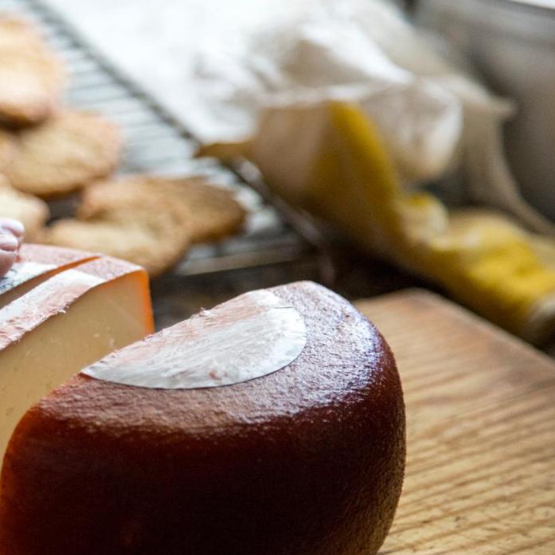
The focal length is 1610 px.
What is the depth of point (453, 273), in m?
0.594
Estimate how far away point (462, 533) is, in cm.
44.7
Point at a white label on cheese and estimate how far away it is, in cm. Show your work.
Pixel: (213, 347)
Opposite edges: (85, 374), (303, 325)
Apparent span = √((303 - 85)² + (374 - 325)²) = 223 px
Physical span ≈ 5.7 cm
Distance from the camera = focal length · physical span / apparent span = 1610 · 5.7 / 223 = 41.2 cm
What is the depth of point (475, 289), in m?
0.587
